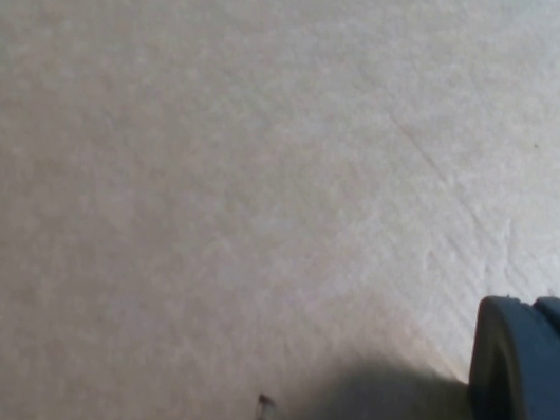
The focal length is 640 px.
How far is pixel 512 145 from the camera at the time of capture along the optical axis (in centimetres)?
18.0

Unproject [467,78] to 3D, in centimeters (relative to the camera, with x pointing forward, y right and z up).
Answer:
(18.8, 5.5, 3.8)

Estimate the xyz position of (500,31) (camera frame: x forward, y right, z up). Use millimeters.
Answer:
(211, 72, 58)

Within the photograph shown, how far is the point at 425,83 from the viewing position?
18.0cm

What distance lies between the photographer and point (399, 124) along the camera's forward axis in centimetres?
16.6

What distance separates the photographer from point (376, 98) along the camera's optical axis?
0.550 ft

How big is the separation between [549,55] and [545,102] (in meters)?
0.027

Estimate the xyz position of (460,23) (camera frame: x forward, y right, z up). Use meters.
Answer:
(0.203, 0.057, 0.059)

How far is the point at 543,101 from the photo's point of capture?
0.651ft

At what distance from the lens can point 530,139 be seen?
0.185m

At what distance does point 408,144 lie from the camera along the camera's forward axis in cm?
16.3

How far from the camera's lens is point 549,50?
21.8cm

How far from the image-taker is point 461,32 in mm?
201
